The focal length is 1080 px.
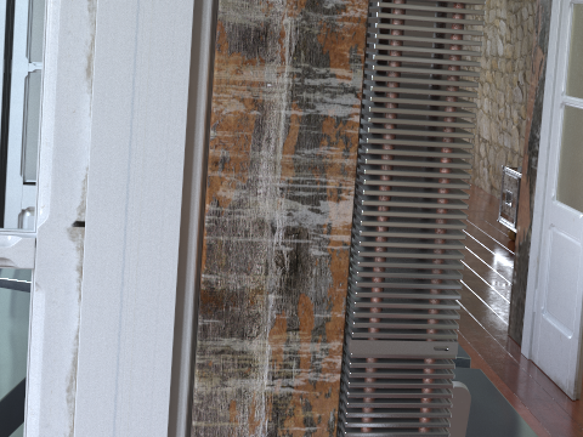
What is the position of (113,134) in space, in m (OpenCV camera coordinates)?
(-0.18, -0.08, 1.09)

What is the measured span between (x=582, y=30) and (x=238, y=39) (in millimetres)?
3503

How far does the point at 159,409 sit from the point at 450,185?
38 centimetres

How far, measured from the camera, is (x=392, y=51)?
1073 mm

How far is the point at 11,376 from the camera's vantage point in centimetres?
115

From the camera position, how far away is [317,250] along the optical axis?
1.12 meters

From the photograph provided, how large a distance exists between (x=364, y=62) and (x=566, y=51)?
357 centimetres

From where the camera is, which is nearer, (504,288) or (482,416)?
(482,416)

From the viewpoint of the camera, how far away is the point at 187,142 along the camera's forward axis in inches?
43.7

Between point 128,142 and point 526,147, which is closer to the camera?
point 128,142

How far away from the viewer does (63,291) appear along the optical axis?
1123 millimetres

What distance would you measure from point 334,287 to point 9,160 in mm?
354

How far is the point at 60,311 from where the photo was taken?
1.13 meters

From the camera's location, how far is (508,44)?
360 inches

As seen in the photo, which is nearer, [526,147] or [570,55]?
[570,55]

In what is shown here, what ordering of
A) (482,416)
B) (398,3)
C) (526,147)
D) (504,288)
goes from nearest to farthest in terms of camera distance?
(398,3), (482,416), (526,147), (504,288)

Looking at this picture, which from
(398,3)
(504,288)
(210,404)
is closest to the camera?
(398,3)

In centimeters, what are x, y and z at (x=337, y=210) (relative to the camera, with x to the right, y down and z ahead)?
(5, -1, 111)

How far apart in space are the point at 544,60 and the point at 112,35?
3928mm

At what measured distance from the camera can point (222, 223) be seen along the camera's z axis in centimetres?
110

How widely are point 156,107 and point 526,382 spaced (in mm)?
3635

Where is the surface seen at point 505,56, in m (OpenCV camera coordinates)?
(1.87, -1.41, 9.23)

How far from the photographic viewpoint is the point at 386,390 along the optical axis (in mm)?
1141
